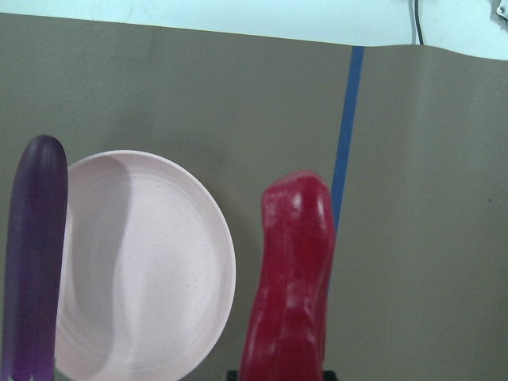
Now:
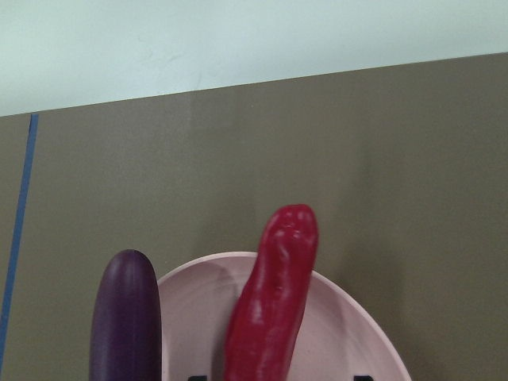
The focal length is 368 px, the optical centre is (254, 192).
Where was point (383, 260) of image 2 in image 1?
[236, 172]
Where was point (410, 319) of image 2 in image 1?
[245, 211]
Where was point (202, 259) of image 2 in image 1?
[106, 153]
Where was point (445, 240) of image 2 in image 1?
[276, 163]
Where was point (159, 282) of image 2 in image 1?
[72, 166]
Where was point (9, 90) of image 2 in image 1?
out of view
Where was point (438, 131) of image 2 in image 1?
[288, 89]
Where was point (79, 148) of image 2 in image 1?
[13, 52]
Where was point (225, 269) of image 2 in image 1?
[122, 164]
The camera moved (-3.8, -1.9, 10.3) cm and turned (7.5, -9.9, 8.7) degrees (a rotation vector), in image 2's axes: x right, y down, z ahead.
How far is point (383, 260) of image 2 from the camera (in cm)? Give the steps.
In image 1: (236, 172)
Lens distortion: small
Corrected for the turn = (236, 172) rotated by (-7.5, 9.9, -8.7) degrees = (301, 218)
Disparity in x = 301 - 383 = -82 px
Pixels from centre = 301 - 254 = 47 px
Depth = (focal length * move right - pixels from centre * move ahead) / disparity = (368 * (-3.8) - 47 * 10.3) / (-82) = (-1398.4 - 484.1) / (-82) = -1882.5 / (-82) = 23.0 cm
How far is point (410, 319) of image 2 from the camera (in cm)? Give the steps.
In image 1: (245, 211)
Lens distortion: small
Corrected for the turn = (245, 211) rotated by (-7.5, 9.9, -8.7) degrees = (316, 257)
Disparity in x = 316 - 410 = -94 px
Pixels from centre = 316 - 254 = 62 px
Depth = (focal length * move right - pixels from centre * move ahead) / disparity = (368 * (-3.8) - 62 * 10.3) / (-94) = (-1398.4 - 638.6) / (-94) = -2037 / (-94) = 21.7 cm
